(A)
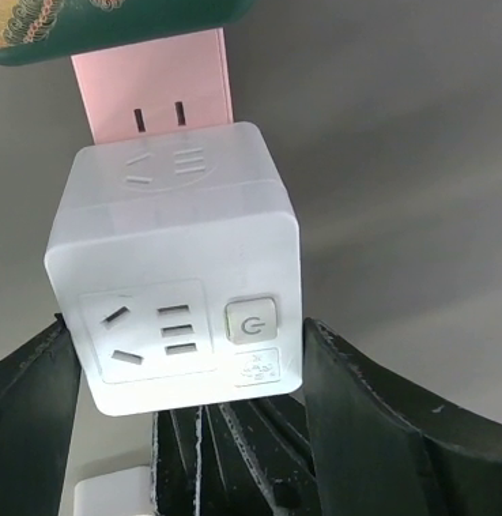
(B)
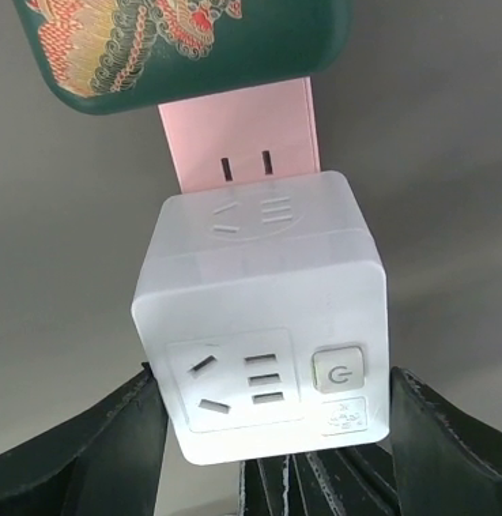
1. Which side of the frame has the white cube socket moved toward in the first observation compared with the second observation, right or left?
left
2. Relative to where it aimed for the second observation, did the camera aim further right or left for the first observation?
right
